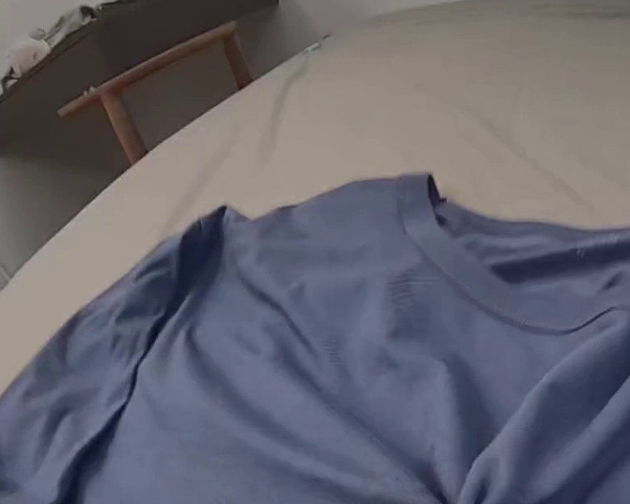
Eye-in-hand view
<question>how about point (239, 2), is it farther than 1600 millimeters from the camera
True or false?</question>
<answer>false</answer>
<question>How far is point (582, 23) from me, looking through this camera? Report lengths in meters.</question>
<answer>approximately 0.598 meters</answer>
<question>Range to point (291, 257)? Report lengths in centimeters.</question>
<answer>approximately 24.7 centimeters</answer>
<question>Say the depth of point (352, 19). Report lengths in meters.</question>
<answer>approximately 1.229 meters</answer>
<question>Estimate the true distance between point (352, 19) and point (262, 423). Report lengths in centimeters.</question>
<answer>approximately 128.7 centimeters</answer>
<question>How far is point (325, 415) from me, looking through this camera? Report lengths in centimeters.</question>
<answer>approximately 15.9 centimeters</answer>
